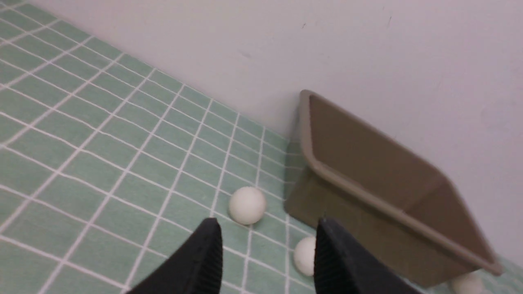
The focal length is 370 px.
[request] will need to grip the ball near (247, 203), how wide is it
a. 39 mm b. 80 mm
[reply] a
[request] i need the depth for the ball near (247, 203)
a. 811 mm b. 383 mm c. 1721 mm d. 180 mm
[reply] b
